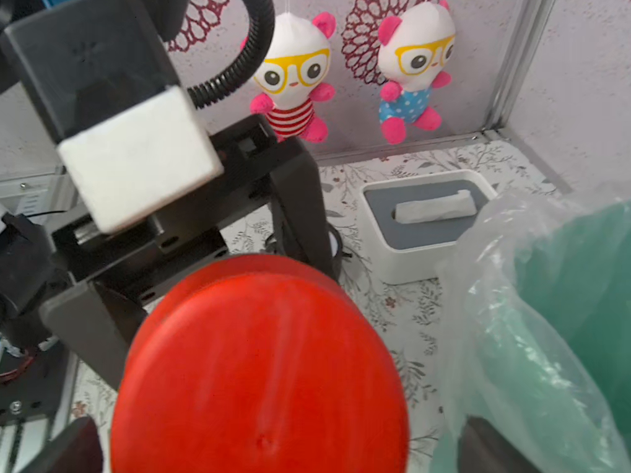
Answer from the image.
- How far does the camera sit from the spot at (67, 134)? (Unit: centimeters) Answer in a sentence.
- Seen from the camera, the spot at (67, 134) lies at a depth of 8.0 cm.
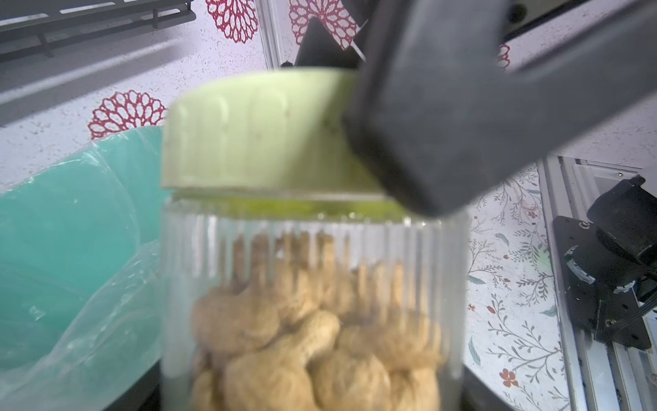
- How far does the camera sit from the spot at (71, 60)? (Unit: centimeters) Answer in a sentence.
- Seen from the camera, the spot at (71, 60) lies at a depth of 37.0 cm.
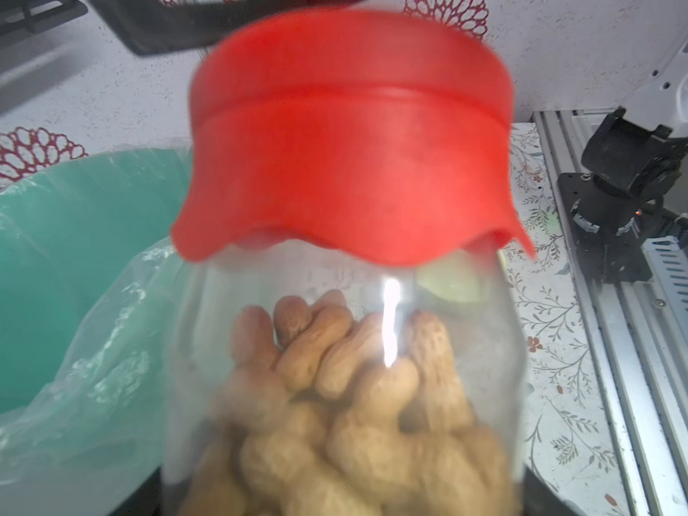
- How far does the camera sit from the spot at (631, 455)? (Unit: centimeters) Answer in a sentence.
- Seen from the camera, the spot at (631, 455) lies at a depth of 27.1 cm.
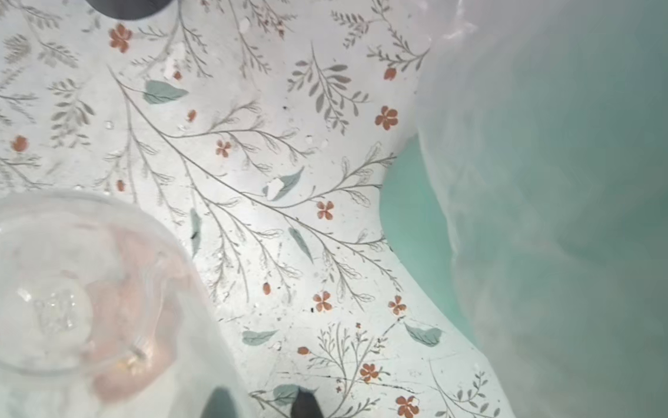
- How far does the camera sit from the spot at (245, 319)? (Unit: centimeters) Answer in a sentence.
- Seen from the camera, the spot at (245, 319) lies at a depth of 28.7 cm.
